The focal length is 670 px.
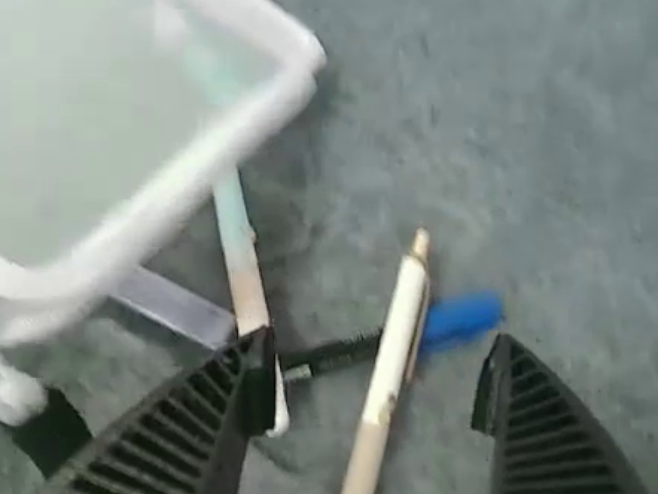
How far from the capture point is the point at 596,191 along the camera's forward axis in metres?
0.303

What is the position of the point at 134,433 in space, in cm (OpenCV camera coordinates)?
(-2.7, 2.6, 9.6)

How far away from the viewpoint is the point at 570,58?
33.5 cm

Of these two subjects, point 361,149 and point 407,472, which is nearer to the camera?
point 407,472

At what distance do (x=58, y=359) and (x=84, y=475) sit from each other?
0.190 metres

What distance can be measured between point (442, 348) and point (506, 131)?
4.41 inches

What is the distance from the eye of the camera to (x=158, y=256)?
11.12 inches

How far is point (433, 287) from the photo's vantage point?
281 mm

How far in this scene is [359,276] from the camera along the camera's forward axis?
281mm

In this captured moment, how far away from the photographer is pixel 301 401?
0.260 meters

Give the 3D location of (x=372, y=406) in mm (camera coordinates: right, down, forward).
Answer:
(16, 58, 244)

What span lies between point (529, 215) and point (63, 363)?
0.203 m

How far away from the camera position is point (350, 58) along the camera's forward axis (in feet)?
1.078

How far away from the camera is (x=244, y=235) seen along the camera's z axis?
27.6 cm

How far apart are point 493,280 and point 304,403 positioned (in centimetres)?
9.4

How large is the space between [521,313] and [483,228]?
0.040 metres

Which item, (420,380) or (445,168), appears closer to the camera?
(420,380)

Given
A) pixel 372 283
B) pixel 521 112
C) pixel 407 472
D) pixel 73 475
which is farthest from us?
pixel 521 112

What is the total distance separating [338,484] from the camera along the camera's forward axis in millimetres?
249

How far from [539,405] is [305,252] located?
18.8 centimetres

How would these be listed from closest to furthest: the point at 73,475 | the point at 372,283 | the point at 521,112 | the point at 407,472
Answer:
the point at 73,475 → the point at 407,472 → the point at 372,283 → the point at 521,112

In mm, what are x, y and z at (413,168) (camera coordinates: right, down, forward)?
(38, -36, 304)
